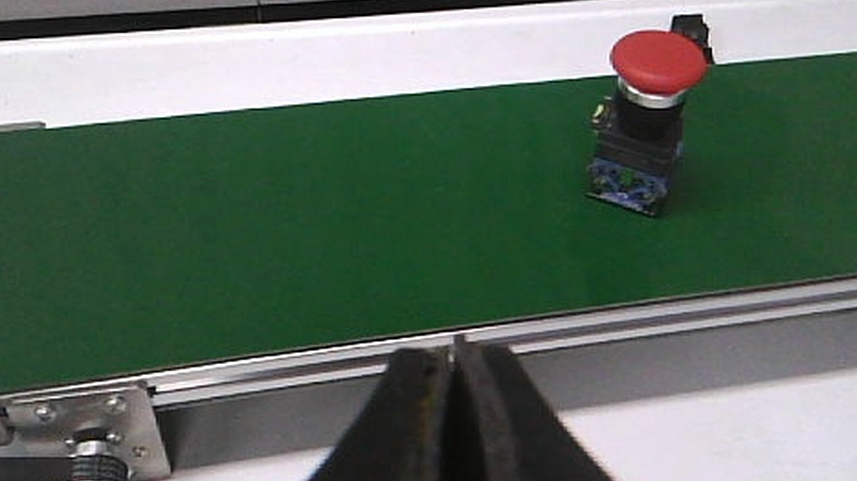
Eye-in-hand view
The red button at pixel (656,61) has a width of 3.7 cm.
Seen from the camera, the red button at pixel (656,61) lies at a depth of 35.2 cm.
